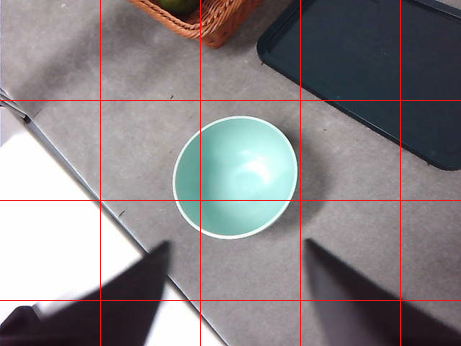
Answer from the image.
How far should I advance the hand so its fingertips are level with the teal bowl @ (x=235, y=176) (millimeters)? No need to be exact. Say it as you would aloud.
Two hundred twenty-one millimetres
